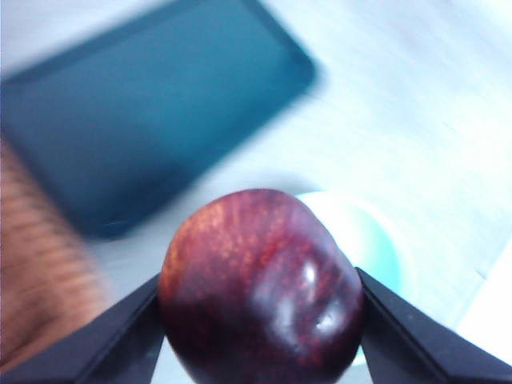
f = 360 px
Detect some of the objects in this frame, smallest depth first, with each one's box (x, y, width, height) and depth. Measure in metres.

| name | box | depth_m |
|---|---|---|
| brown basket | [0, 140, 106, 231] | 0.240 |
| dark blue tray | [2, 0, 312, 237] | 0.303 |
| turquoise bowl | [297, 192, 117, 109] | 0.333 |

